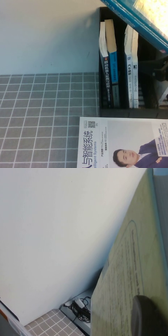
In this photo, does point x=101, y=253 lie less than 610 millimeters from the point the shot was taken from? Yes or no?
no
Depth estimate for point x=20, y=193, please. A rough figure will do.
359 millimeters
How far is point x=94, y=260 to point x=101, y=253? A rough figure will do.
39 millimeters
